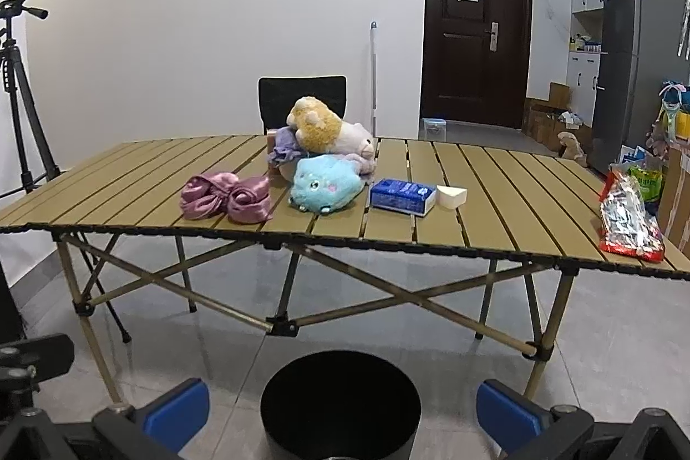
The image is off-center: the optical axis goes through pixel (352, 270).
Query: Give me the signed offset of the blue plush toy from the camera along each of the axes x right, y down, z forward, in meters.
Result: (-0.024, -0.124, 0.496)
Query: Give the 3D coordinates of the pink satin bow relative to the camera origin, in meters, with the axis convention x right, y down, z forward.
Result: (-0.168, -0.115, 0.491)
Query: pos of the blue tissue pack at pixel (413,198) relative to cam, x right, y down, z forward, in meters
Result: (0.083, -0.106, 0.496)
